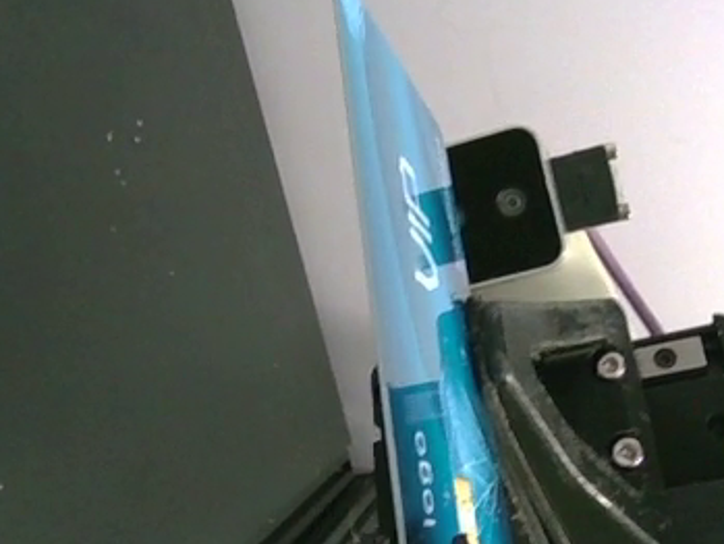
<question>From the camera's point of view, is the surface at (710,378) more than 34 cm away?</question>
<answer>no</answer>
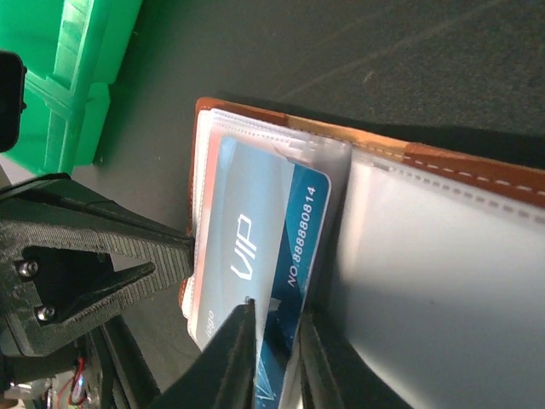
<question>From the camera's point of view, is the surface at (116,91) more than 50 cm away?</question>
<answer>no</answer>
